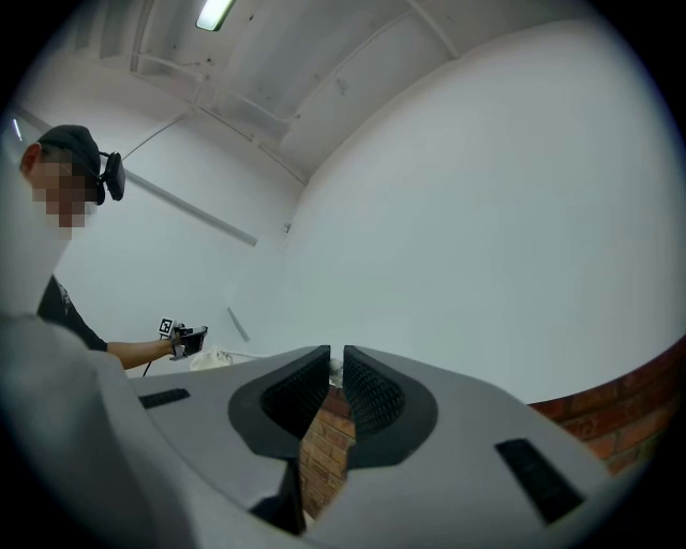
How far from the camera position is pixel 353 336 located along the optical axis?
345 millimetres

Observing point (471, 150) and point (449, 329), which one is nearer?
point (449, 329)

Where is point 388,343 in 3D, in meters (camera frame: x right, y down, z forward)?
(0.092, 0.133, 0.272)

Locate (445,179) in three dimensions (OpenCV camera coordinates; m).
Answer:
(0.249, -0.210, 0.308)

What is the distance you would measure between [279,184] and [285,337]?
1378 mm

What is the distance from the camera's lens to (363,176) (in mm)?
638

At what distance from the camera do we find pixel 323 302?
0.490 m

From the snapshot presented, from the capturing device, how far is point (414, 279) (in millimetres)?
288

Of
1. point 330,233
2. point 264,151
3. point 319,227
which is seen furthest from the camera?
point 264,151

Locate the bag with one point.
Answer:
[218, 356]

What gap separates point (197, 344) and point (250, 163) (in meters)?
1.525

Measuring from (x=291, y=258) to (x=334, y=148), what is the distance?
1153 mm

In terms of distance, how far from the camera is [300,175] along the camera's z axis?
1548mm

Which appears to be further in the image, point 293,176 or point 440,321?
point 293,176

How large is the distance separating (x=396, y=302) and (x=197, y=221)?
1341mm

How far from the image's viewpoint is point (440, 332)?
214 millimetres

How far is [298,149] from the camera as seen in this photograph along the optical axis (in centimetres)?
134.4

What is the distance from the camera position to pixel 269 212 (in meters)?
1.258
